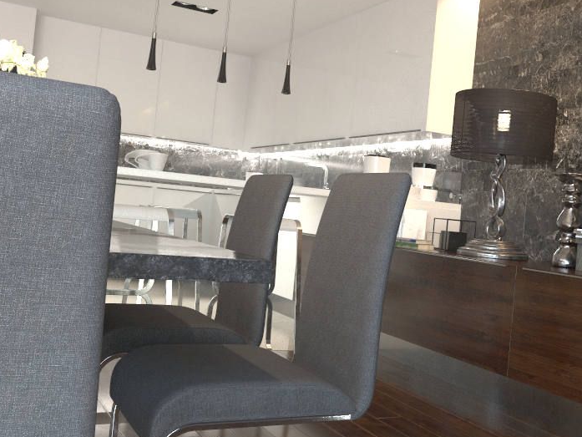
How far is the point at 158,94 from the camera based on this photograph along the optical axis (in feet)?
25.8

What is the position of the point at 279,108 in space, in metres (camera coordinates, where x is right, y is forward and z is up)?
(-0.11, 7.34, 1.09)

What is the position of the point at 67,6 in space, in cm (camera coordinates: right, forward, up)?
(-200, 690, 192)

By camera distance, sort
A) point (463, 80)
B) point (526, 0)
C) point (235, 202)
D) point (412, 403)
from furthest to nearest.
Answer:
point (235, 202), point (463, 80), point (526, 0), point (412, 403)

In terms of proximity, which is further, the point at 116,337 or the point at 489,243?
the point at 489,243

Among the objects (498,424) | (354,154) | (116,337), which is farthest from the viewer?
(354,154)

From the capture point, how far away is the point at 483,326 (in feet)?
11.9

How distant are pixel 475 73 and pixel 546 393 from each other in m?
2.52

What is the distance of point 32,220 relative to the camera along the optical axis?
2.72 feet

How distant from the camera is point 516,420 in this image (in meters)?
3.23

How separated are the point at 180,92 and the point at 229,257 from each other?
6.91 m

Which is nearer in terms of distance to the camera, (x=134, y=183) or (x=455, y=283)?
(x=455, y=283)

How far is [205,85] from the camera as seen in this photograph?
26.4ft

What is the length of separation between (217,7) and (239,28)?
0.67 meters

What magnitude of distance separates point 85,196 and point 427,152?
4.75m

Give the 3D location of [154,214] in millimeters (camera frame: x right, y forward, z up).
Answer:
(-671, 3777, 22)

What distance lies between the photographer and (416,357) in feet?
13.8

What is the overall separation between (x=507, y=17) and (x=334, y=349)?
360cm

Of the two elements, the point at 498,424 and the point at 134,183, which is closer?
the point at 498,424

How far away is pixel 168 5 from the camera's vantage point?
21.1ft

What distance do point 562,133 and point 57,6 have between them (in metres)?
4.85

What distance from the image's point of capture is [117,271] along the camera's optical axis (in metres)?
1.18

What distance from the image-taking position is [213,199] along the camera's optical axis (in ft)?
25.8
